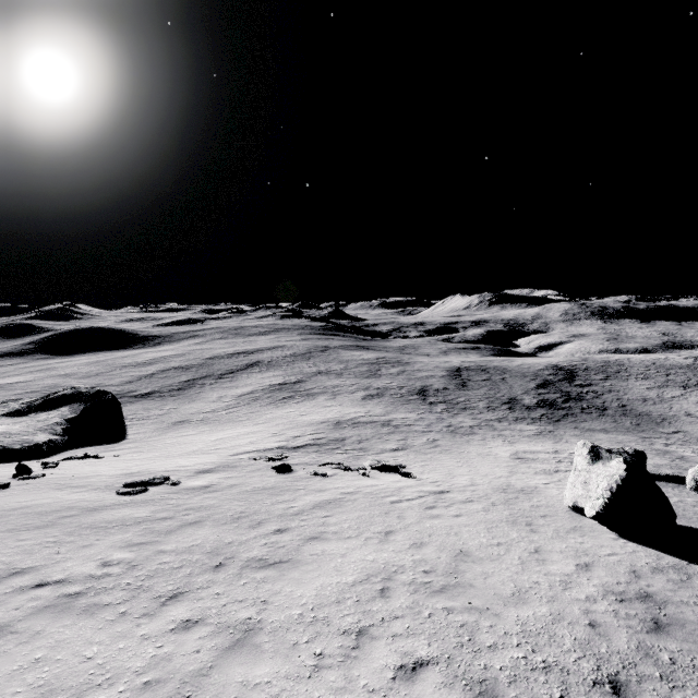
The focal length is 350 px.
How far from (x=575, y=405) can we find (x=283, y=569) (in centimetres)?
4742

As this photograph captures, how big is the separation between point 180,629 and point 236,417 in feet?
122

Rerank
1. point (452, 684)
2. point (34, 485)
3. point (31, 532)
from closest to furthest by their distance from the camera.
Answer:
1. point (452, 684)
2. point (31, 532)
3. point (34, 485)

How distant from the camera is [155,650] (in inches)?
237

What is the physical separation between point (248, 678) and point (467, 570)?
5456mm

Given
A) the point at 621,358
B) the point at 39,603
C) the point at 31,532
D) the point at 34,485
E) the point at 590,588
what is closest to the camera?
the point at 39,603

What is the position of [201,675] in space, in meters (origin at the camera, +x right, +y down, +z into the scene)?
(-2.35, 5.20, 5.56)

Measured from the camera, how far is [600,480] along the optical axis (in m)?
11.2

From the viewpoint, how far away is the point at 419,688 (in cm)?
542

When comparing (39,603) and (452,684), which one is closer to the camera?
(452,684)

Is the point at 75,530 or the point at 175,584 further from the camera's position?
the point at 75,530

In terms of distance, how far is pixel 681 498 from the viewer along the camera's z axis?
1502 centimetres

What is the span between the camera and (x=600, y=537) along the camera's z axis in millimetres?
10500

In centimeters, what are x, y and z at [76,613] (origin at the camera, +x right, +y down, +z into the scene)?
(-538, 522, 689)

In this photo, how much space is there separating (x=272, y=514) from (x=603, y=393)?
177ft

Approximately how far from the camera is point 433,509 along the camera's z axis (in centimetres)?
1247

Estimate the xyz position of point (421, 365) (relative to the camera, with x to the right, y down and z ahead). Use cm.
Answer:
(1417, 330, 6819)

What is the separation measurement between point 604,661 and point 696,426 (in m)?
45.9

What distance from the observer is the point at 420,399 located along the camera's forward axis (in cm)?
4603

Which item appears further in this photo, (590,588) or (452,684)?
(590,588)

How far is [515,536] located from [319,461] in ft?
42.5

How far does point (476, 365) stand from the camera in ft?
222

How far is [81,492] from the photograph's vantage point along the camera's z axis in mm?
14430
